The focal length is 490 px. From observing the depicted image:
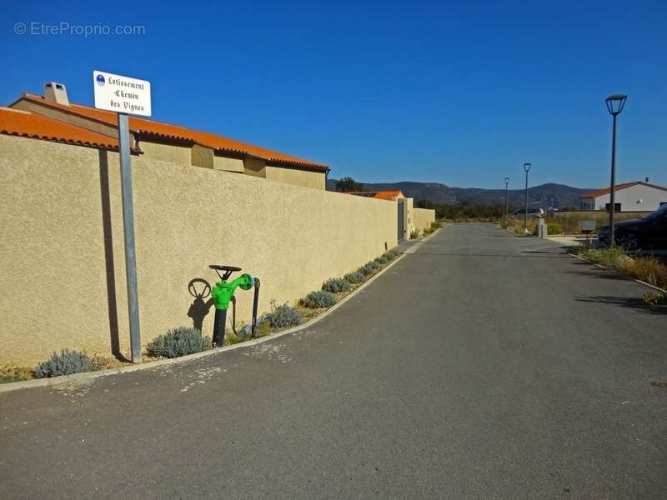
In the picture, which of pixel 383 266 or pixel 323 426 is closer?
pixel 323 426

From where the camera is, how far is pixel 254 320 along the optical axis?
679 cm

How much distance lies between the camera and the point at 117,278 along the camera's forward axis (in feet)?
17.1

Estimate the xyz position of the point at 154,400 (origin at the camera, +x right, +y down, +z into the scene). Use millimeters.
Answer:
(-1605, 1351, 4359)

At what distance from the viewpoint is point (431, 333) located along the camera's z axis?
7125mm

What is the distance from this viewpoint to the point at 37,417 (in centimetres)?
389

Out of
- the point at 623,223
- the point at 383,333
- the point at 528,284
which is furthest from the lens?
the point at 623,223

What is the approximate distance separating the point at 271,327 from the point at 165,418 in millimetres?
3469

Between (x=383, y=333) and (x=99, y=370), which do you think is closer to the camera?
(x=99, y=370)

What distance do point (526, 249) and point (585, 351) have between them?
1761 cm

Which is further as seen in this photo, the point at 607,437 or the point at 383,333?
the point at 383,333

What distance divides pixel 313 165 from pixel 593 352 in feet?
66.7

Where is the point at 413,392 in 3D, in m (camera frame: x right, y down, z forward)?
(0.77, 1.38, 4.69)

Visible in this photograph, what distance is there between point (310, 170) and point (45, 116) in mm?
13048

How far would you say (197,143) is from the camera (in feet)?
50.7

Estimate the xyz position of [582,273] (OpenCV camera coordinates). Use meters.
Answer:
(7.05, 0.67, 13.76)

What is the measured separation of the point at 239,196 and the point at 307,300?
3.06 meters

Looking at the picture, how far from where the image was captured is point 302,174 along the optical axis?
24203mm

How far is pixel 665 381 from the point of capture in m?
4.96

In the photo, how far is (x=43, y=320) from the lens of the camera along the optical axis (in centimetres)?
465

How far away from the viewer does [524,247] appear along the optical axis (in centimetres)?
2377

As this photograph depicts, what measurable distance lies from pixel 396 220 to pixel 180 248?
68.0 feet

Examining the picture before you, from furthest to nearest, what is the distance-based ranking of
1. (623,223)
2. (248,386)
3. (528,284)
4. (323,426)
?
(623,223) > (528,284) > (248,386) > (323,426)
